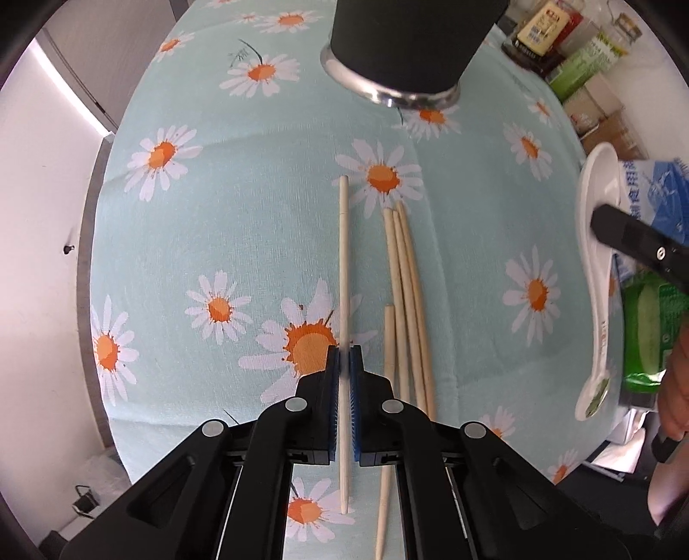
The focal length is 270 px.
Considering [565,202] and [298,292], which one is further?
[565,202]

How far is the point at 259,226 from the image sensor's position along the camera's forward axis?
0.136 meters

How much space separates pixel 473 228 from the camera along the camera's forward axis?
152 millimetres

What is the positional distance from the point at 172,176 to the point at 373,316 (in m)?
0.151

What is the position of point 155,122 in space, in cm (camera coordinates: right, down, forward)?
(-14.6, -12.7, 13.3)

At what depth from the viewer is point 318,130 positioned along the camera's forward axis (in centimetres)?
14.7

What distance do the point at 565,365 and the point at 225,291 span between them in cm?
24.7

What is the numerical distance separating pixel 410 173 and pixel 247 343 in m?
0.136

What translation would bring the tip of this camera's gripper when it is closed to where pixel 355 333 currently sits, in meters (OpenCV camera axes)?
(0.005, -0.011, 0.005)

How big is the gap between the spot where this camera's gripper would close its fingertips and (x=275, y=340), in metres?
0.037

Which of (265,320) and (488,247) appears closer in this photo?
(265,320)

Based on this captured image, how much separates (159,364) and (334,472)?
0.384 feet

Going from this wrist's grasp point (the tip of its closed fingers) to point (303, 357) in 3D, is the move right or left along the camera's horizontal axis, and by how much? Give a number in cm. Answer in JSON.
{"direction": "left", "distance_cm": 2.2}

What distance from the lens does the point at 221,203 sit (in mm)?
134

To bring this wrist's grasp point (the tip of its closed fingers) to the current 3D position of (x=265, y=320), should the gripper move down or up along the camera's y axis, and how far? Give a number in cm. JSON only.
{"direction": "up", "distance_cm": 1.8}

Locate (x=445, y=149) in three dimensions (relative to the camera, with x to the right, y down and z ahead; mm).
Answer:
(69, -96, 157)

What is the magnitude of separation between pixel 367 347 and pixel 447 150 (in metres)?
0.140

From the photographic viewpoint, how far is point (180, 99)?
0.452 ft

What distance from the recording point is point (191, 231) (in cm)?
13.0

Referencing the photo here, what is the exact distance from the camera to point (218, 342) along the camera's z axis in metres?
0.126

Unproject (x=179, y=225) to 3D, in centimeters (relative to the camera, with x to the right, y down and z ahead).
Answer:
(-9.7, -3.6, 13.0)

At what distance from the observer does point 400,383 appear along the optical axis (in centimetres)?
13.4

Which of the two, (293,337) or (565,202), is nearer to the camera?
(293,337)

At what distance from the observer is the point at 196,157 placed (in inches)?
5.32

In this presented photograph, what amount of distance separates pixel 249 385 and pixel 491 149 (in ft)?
0.758
